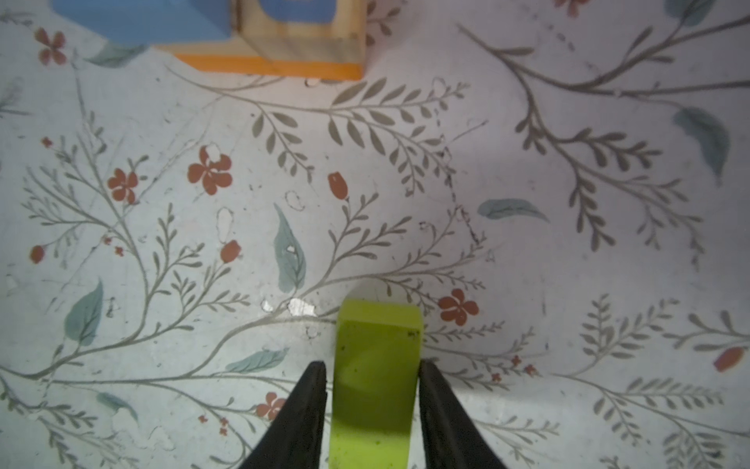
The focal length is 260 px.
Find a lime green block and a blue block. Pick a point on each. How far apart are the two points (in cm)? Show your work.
Lime green block: at (379, 339), depth ≈ 8.8 cm
Blue block: at (131, 22), depth ≈ 5.3 cm
Gap in the image plane ≈ 9.0 cm
Depth gap = 8.8 - 5.3 = 3.5 cm
Straight-line distance = √(gap in the image plane² + depth gap²) = √(9.0² + 3.5²) = 9.7 cm
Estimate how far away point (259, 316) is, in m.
0.107
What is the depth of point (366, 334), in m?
0.088
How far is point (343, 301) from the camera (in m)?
0.103
